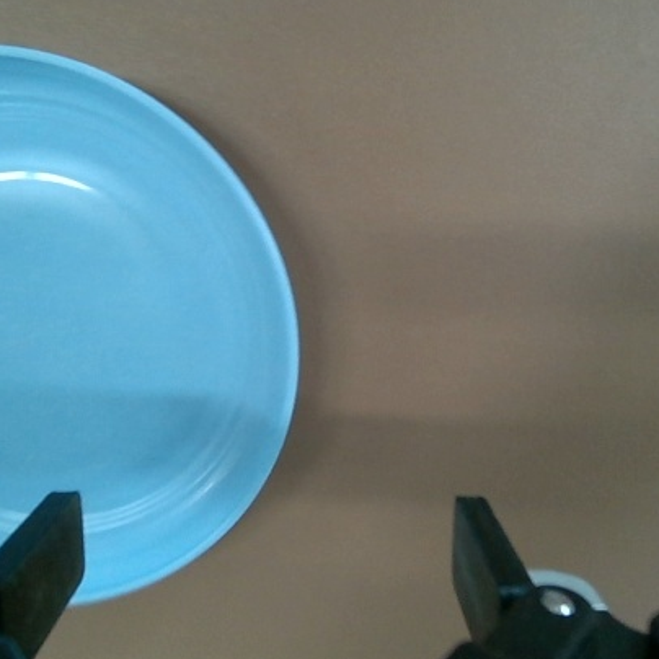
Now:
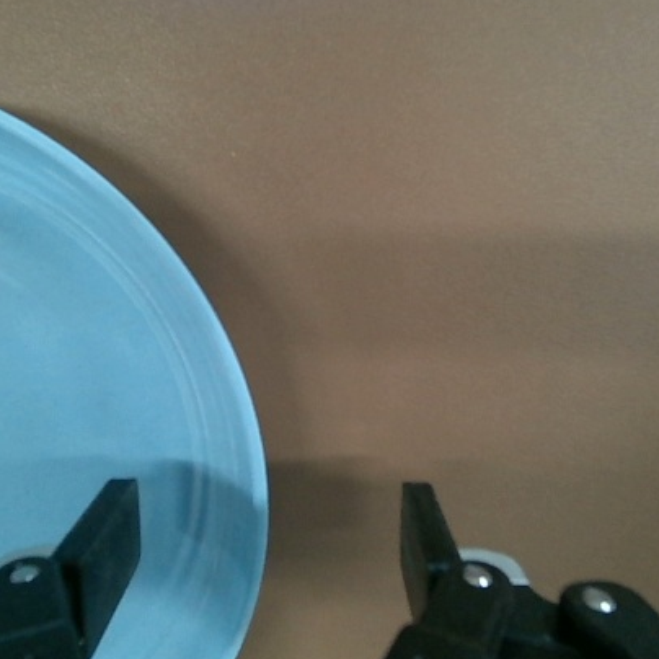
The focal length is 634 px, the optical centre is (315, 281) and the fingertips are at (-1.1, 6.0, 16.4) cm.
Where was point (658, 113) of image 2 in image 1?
[572, 105]
